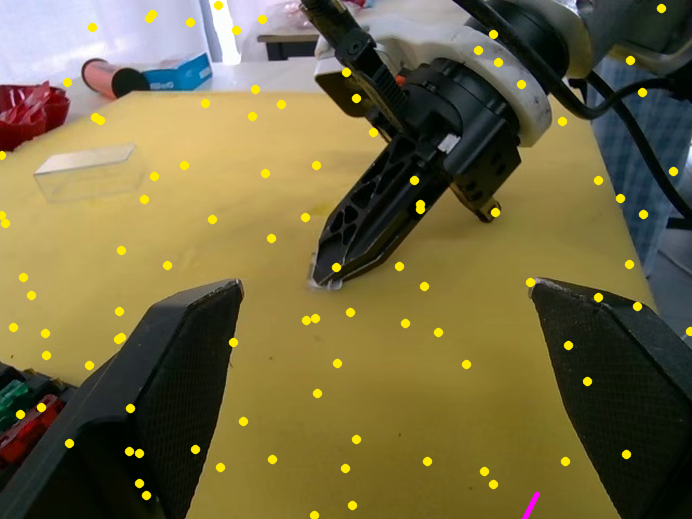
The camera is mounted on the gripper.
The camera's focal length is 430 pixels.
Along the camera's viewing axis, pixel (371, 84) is 17 centimeters out.
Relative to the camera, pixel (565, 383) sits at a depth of 9 centimeters.
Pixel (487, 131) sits 17 centimeters from the camera.
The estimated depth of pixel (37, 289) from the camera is 23 centimeters.
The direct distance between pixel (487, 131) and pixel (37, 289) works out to 24 centimeters.
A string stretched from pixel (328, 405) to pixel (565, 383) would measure 9 centimeters.
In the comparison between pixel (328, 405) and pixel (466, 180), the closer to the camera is pixel (328, 405).
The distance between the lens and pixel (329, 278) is 20 centimeters.
